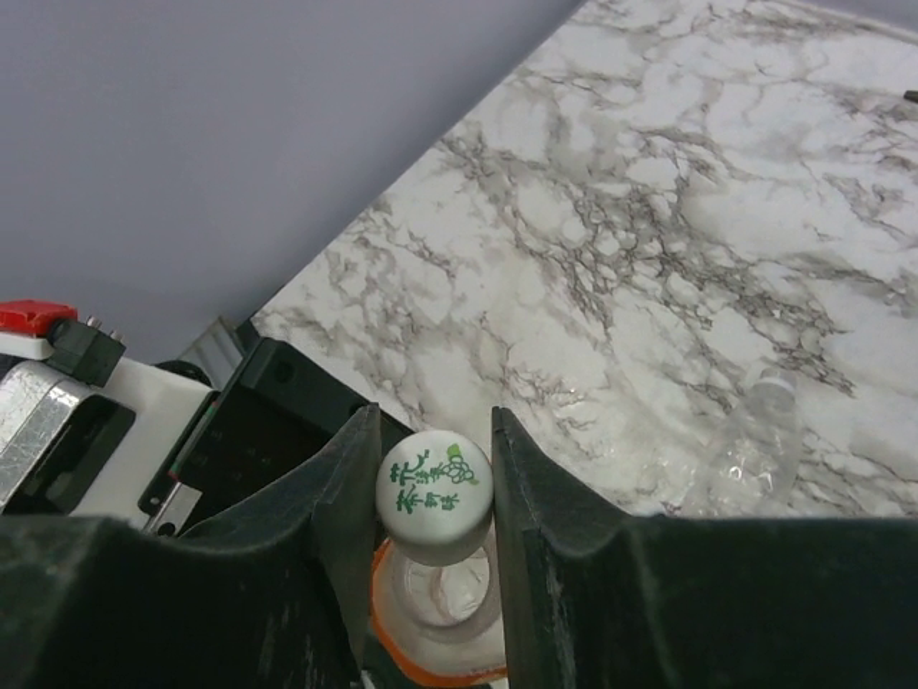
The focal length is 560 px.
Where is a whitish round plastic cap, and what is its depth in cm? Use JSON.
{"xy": [435, 481], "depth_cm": 13.1}
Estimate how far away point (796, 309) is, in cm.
49.1
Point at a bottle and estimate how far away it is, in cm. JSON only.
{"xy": [748, 477], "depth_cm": 43.6}
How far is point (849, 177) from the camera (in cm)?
52.0
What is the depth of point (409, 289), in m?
0.662
